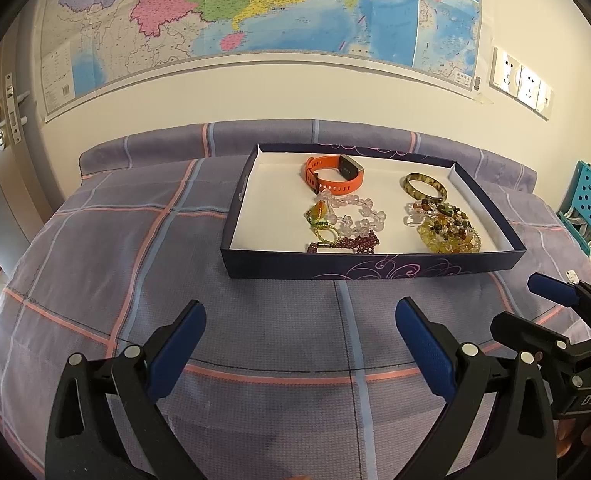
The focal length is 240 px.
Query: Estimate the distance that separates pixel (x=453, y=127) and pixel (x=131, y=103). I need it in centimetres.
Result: roughly 58.0 cm
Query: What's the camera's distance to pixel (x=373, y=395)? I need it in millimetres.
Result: Around 114 mm.
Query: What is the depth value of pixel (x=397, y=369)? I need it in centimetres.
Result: Roughly 12.5 cm.
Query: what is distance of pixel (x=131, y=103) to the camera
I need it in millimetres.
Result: About 288 mm.
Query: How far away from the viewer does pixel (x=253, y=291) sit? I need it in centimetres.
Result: Maybe 16.8 cm.
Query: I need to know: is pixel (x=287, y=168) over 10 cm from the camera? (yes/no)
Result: Yes
